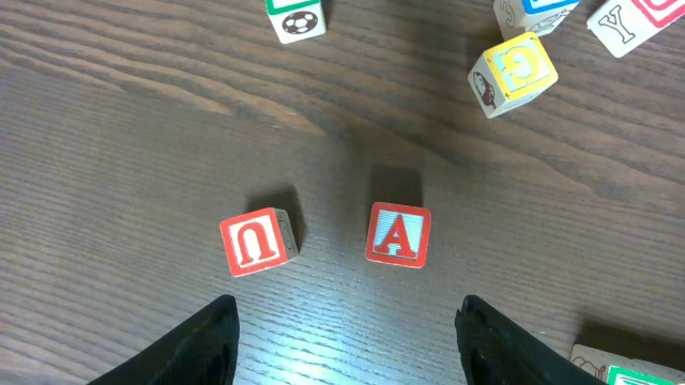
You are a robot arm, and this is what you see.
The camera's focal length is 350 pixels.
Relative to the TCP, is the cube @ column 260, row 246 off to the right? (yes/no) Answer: No.
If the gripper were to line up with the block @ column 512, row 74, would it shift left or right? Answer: Right.
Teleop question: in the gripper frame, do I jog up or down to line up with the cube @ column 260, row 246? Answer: Down.
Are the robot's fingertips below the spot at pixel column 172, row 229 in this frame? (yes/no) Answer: Yes.
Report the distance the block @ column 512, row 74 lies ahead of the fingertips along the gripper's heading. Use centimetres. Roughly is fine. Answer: Roughly 12 cm.
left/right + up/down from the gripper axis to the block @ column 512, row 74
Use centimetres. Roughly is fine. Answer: Right by 9 cm; up by 5 cm.
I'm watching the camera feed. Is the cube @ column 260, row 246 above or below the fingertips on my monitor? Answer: Above.
